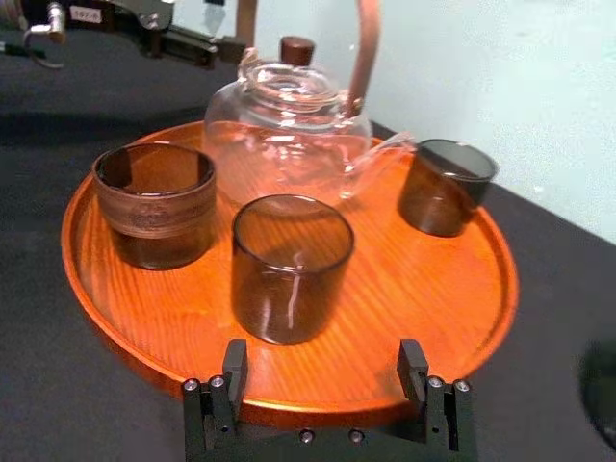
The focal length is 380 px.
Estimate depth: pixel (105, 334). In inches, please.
about 7.5 in
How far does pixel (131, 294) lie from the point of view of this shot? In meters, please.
about 0.224 m
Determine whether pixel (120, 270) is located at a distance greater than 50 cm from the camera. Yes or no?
no
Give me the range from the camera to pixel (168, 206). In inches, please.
about 8.5 in
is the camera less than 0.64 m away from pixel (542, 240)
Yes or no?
yes
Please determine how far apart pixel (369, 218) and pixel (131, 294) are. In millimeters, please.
about 194 mm
